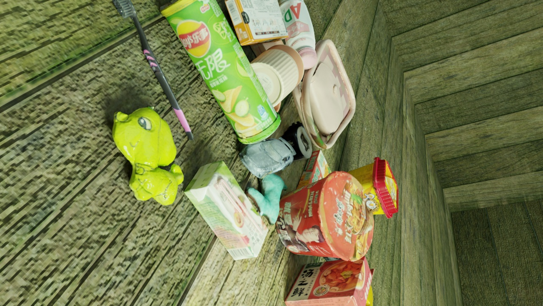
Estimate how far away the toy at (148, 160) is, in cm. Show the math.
Edge pixels: (134, 111), (165, 205)
Real span ≈ 10.4 cm
Span in pixels = √((165 − 134)² + (205 − 111)²) = 99 px
Focal length ≈ 390 px
Distance = focal length × real span ÷ span in pixels = 390 × 10.4 ÷ 99 = 41.0 cm
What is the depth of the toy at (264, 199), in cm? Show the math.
Edge pixels: (248, 187), (273, 224)
Real span ≈ 6.9 cm
Span in pixels = √((273 − 248)² + (224 − 187)²) = 45 px
Distance = focal length × real span ÷ span in pixels = 390 × 6.9 ÷ 45 = 59.8 cm
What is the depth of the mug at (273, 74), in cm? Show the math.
Edge pixels: (252, 60), (278, 110)
Real span ≈ 9.5 cm
Span in pixels = √((278 − 252)² + (110 − 60)²) = 56 px
Distance = focal length × real span ÷ span in pixels = 390 × 9.5 ÷ 56 = 66.2 cm
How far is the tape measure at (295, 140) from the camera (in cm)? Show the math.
Edge pixels: (291, 124), (308, 158)
Real span ≈ 7.2 cm
Span in pixels = √((308 − 291)² + (158 − 124)²) = 38 px
Distance = focal length × real span ÷ span in pixels = 390 × 7.2 ÷ 38 = 73.9 cm
